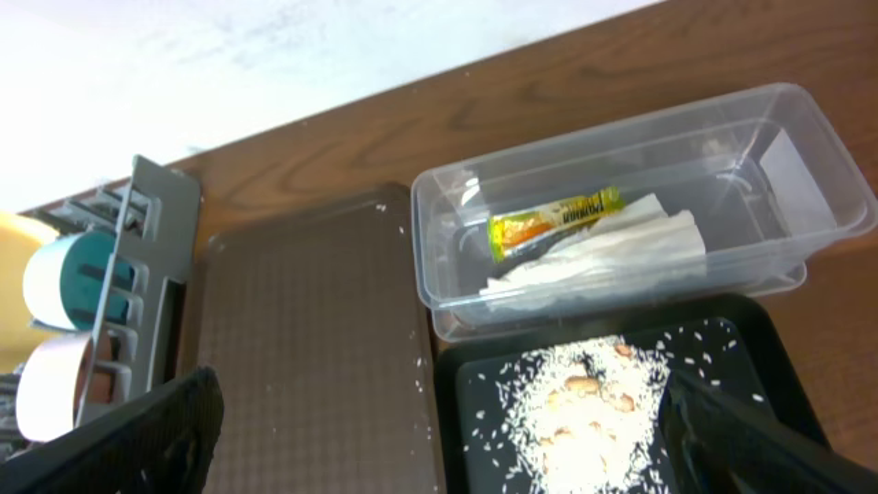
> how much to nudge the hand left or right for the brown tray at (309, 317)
Left 5.6 inches.
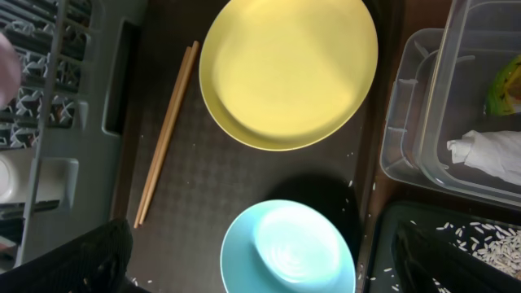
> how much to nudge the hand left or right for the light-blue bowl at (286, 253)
Right 1.1 inches.
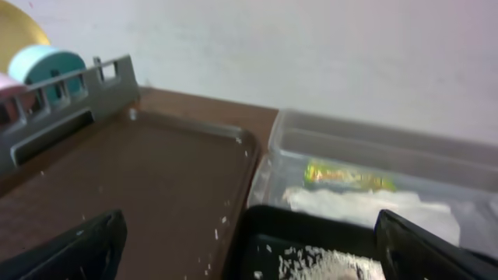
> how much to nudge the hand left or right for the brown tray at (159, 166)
Left 5.2 inches.
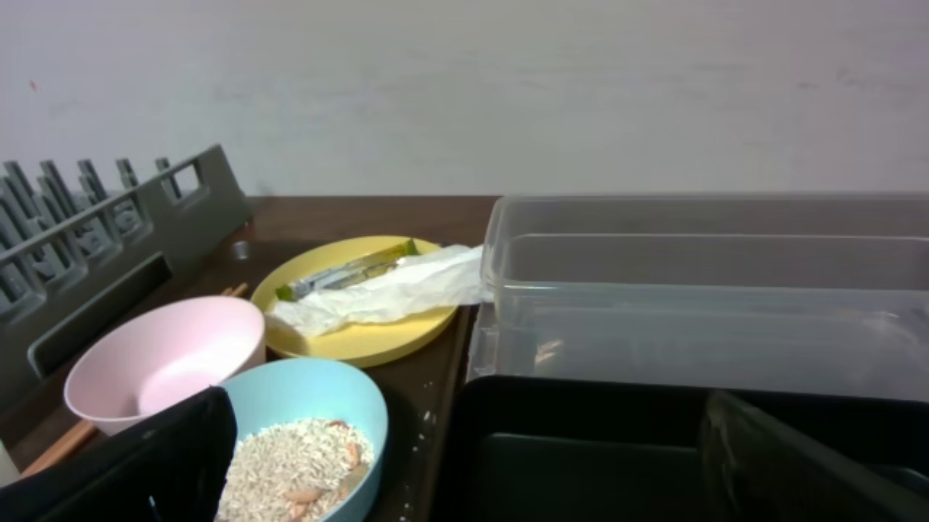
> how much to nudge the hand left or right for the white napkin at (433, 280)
Left 0.9 inches.
